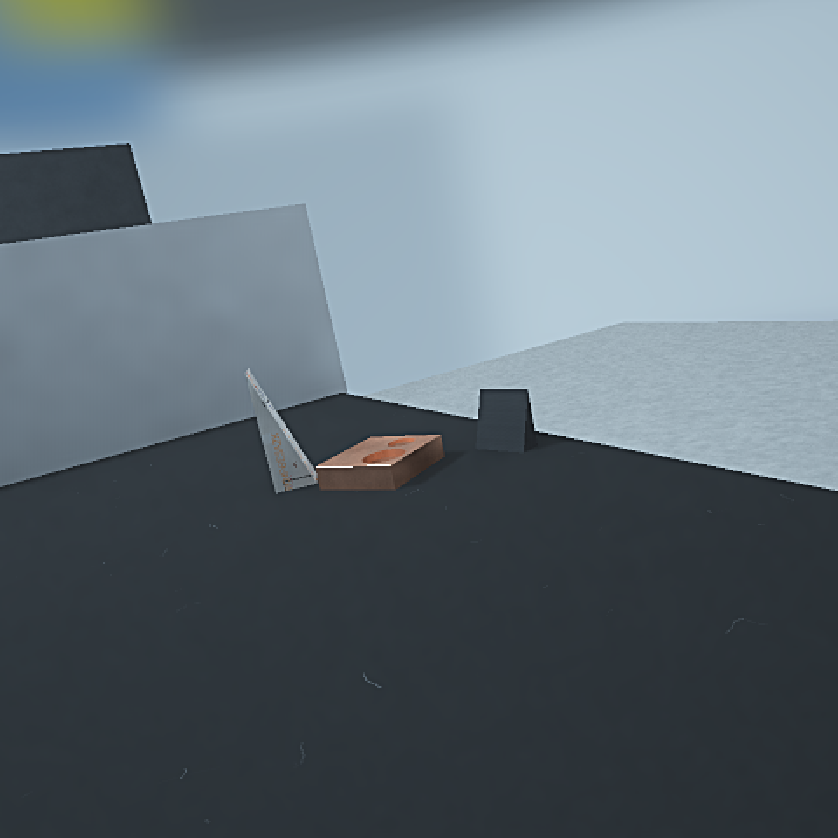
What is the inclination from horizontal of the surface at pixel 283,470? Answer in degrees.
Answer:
90 deg
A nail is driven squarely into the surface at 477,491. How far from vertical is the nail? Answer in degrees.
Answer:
0 deg
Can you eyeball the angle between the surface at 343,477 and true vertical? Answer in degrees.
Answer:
0 deg
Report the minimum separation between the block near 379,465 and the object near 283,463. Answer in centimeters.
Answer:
2 centimeters
